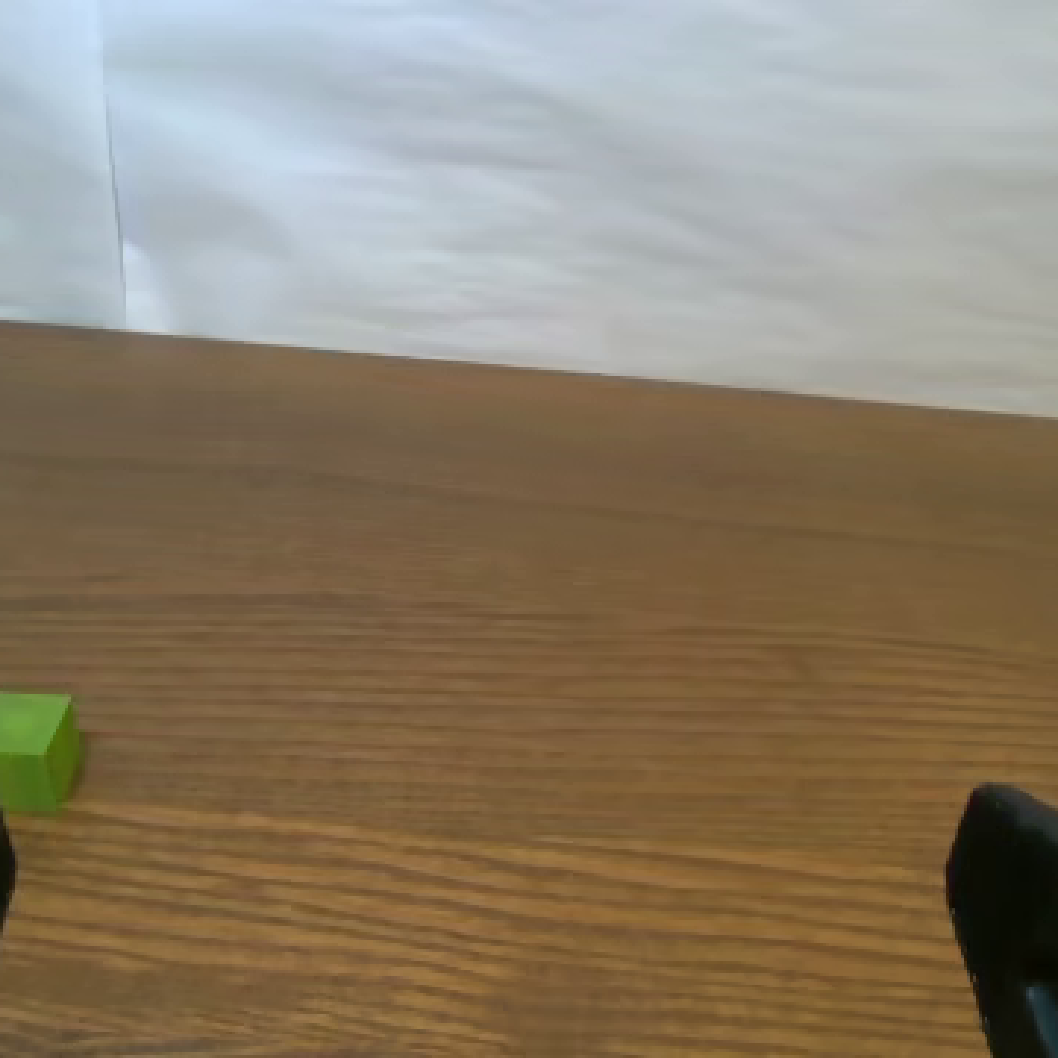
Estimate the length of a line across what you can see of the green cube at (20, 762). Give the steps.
Actual size ≈ 3.6 cm
Opposite edges: (20, 695), (20, 809)
Size in the image = 809 - 695 = 114 px
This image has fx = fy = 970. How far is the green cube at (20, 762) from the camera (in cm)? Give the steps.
Distance from the camera = focal length × actual size / size in the image = 970 × 3.6 / 114 = 30.6 cm
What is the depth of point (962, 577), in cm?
47.4
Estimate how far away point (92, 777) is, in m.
0.321
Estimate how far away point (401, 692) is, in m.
0.370
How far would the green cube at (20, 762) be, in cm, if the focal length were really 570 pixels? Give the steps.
Distance from the camera = focal length × actual size / size in the image = 570 × 3.6 / 114 = 18.0 cm
